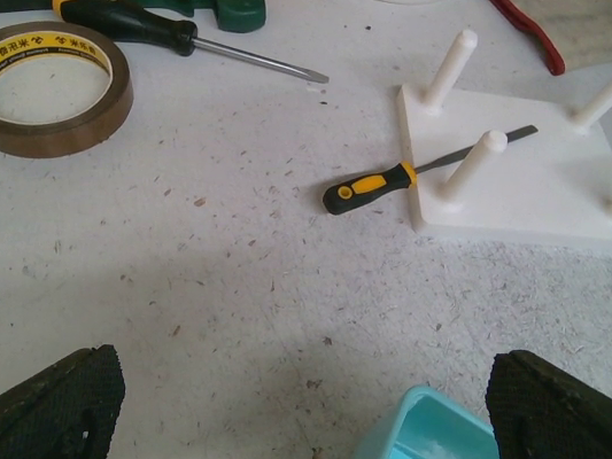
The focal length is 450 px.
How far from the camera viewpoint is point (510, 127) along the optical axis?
1.061ft

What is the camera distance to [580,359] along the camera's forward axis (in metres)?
0.26

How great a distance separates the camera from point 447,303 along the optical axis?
0.26 meters

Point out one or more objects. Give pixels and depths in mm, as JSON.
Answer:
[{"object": "tape roll", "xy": [43, 87], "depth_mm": 286}, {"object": "black screwdriver", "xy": [162, 30], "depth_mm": 307}, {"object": "small yellow-and-black screwdriver", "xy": [374, 183], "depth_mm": 266}]

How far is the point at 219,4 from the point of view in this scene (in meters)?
0.33

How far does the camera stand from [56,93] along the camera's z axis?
11.27 inches

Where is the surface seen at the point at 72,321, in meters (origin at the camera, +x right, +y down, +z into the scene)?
(-0.116, 0.046, 0.222)

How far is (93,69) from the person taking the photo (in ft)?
0.98

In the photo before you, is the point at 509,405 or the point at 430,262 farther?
the point at 430,262

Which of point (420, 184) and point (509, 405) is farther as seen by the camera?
point (420, 184)

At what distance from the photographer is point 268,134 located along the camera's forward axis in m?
0.30

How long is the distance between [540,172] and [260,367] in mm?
229

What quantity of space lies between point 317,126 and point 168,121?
3.95 inches

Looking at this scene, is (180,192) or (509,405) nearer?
(509,405)

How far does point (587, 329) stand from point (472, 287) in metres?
0.07

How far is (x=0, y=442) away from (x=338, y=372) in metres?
0.19

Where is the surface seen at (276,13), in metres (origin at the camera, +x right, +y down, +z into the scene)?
(-0.025, -0.179, 0.364)

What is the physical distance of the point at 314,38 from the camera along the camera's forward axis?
35.6 cm
